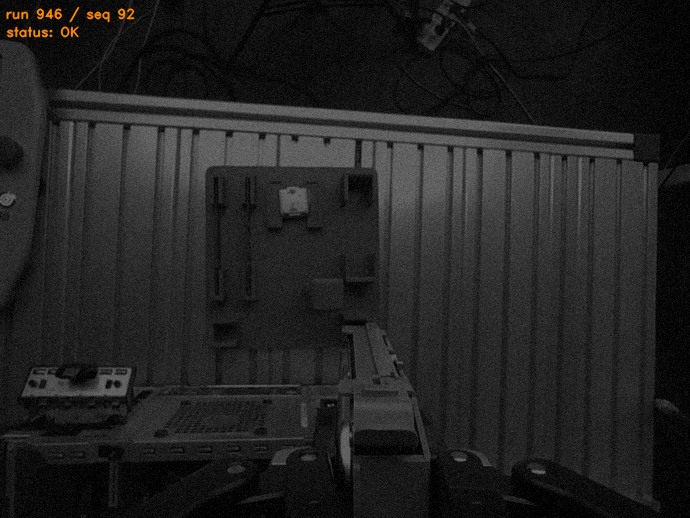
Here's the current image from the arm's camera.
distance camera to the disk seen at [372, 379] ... 142 millimeters
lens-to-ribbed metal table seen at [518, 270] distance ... 556 millimeters
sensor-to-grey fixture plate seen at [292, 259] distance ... 513 millimeters
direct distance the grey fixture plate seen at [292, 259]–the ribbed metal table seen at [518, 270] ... 293 millimeters
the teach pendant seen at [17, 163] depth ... 455 millimeters
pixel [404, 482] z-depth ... 109 millimeters
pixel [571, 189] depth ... 568 millimeters
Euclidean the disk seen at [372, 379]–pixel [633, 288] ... 576 millimeters
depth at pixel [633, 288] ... 573 millimeters
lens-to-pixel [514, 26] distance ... 1462 millimeters
